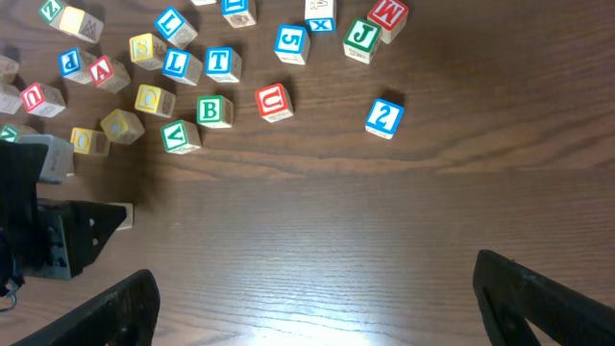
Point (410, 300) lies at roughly 322 mm from the camera.
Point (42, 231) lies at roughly 273 mm from the camera.
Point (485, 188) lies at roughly 313 mm from the camera.
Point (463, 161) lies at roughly 319 mm from the camera.
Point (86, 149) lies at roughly 374 mm from the camera.
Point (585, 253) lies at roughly 293 mm from the camera.
